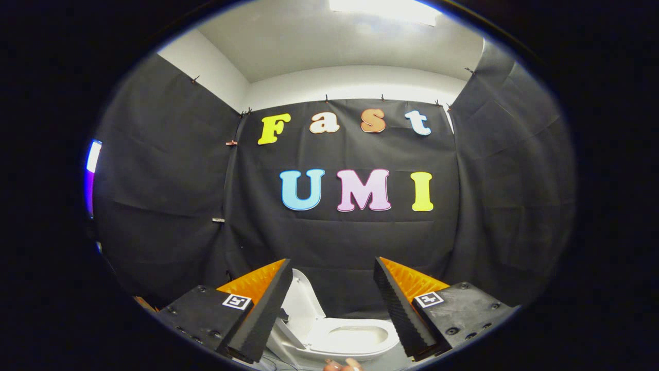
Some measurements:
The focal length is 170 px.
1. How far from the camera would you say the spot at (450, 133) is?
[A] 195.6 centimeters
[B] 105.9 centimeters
B
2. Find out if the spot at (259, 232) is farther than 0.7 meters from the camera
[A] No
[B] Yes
B
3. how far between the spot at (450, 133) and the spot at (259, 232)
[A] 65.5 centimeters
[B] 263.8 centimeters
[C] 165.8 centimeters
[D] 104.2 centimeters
C
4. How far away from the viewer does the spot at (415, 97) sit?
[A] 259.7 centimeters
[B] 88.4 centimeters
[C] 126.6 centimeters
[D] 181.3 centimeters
C
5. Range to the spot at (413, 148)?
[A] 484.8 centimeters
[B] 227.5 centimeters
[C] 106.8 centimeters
C
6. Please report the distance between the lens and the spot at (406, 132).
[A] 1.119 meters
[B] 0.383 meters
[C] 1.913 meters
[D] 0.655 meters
A
